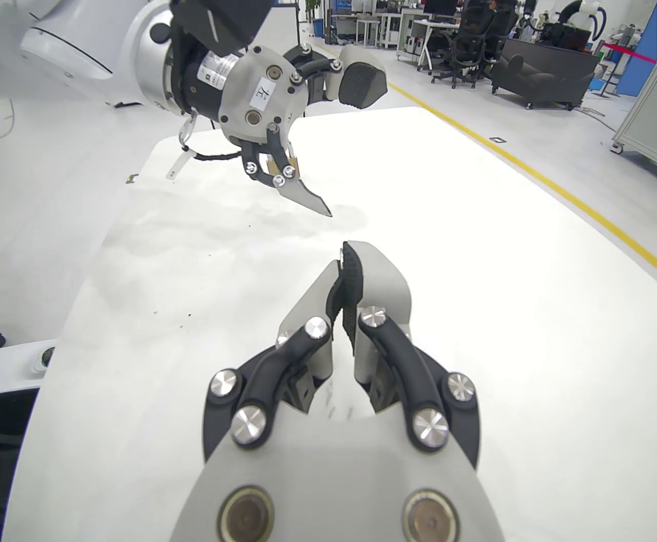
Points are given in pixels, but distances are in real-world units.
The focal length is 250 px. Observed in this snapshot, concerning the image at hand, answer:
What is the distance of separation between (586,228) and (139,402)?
487 mm

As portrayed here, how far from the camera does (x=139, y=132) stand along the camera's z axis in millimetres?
2328

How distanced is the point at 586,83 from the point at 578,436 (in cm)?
440.5

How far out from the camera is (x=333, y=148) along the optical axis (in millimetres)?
445

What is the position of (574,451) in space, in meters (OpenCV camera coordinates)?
(0.156, 0.124, 0.137)

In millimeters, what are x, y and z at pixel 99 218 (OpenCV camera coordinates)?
(-1441, -247, 1430)

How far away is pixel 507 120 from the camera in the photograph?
2.46 meters

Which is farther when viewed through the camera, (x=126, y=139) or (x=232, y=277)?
(x=126, y=139)

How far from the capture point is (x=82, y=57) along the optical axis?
0.508ft

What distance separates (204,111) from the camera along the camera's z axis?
0.20 metres

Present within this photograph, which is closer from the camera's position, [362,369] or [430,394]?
[430,394]

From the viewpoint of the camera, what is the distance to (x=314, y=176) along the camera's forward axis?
377 millimetres

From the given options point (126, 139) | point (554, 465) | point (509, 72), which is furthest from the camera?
point (509, 72)

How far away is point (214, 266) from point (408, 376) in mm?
237

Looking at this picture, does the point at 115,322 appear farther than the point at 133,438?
Yes

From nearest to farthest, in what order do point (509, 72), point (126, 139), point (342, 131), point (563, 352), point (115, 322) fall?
1. point (563, 352)
2. point (115, 322)
3. point (342, 131)
4. point (126, 139)
5. point (509, 72)

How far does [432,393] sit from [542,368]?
0.579 ft

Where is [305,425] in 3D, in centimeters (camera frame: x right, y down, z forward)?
(-0.6, 4.4, 6.3)

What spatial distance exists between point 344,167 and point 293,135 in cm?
17.3

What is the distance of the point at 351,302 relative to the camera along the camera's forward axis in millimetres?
104

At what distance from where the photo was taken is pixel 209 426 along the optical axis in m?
0.06

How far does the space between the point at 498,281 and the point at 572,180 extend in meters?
2.19

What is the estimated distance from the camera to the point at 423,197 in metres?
0.33
